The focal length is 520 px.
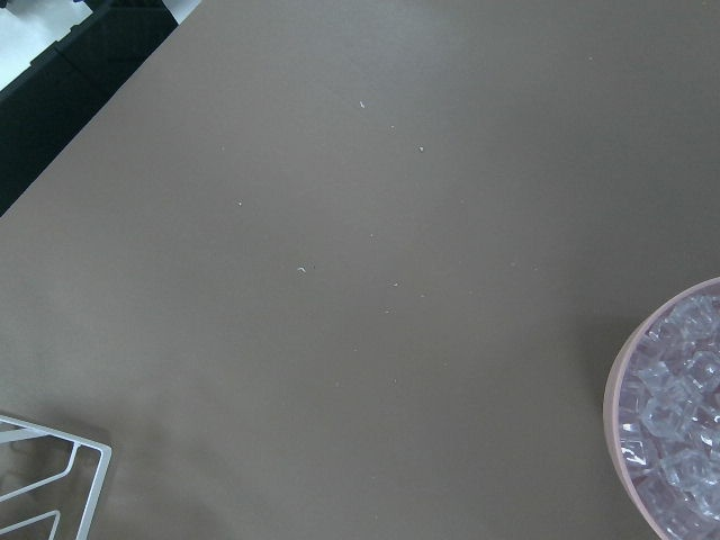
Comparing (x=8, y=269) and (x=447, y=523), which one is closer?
(x=447, y=523)

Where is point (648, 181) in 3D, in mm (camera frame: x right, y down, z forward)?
(250, -79, 454)

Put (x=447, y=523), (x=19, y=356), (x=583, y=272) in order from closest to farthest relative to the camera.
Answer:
(x=447, y=523), (x=583, y=272), (x=19, y=356)

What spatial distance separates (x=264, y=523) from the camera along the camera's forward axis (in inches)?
16.86

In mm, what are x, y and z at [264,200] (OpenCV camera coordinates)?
(-88, -66, 482)

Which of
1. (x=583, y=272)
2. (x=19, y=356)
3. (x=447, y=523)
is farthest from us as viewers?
(x=19, y=356)

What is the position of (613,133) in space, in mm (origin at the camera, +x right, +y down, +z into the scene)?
(225, -124, 464)

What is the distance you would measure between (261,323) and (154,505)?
175mm

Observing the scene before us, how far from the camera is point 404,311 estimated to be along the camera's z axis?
0.451m

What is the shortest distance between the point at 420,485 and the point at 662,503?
172mm

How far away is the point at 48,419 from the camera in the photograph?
46.1 cm

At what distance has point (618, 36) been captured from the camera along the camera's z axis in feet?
1.579

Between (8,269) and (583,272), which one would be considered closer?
(583,272)

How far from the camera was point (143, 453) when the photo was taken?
0.448 meters

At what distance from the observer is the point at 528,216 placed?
1.500ft

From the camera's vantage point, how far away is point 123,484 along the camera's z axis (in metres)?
0.444

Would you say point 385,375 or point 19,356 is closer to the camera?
point 385,375

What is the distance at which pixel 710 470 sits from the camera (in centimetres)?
36.1

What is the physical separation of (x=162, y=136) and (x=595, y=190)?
40.2cm

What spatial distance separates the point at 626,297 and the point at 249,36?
42.5 cm

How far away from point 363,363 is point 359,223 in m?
0.124

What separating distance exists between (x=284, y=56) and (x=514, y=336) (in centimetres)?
34.0

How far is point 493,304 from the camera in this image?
446mm
